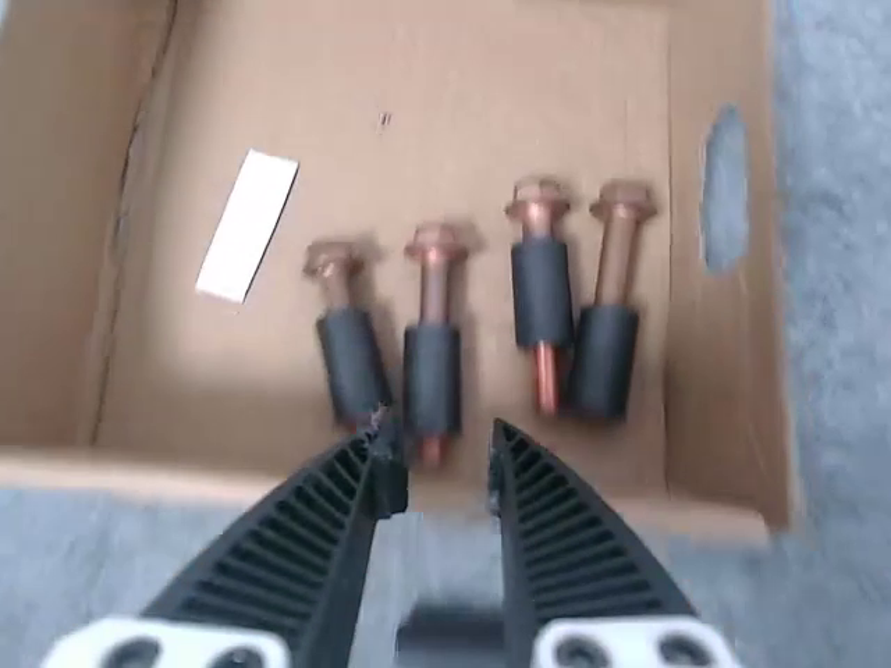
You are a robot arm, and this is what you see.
How big is the white label along its longest side in inches? A rough figure will do. Reply in plain English.
=> The longest visible dimension of the white label is 2 in.
Depth of the white label from the viewer in inches? A rough figure will do. Reply in plain English.
=> The depth of the white label is 8 in.
I want to know how far the cardboard box is from the camera. Give it in inches. A rough figure will do. Reply in plain English.
=> The depth at the cardboard box is 9 in.
